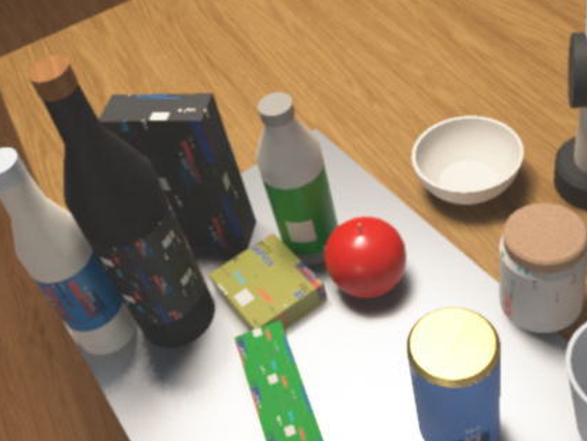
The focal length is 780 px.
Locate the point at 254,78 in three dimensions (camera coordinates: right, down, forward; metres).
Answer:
(-0.051, -0.182, 0.999)

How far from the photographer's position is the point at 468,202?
758 mm

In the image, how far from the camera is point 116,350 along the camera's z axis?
749mm

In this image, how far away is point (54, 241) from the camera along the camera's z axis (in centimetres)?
64.3

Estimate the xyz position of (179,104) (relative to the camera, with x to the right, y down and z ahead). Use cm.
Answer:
(-10.2, -10.3, 69.8)

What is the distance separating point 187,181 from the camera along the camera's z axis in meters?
0.742

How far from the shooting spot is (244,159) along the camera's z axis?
0.899 meters

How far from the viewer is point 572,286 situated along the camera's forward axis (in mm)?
624

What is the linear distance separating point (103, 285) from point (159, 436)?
143mm

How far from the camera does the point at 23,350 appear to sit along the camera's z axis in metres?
1.713

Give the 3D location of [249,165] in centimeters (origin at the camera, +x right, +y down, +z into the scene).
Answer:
(-5.0, -6.3, 89.0)

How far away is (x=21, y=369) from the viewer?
1.677m

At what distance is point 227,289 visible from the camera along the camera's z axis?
2.422ft
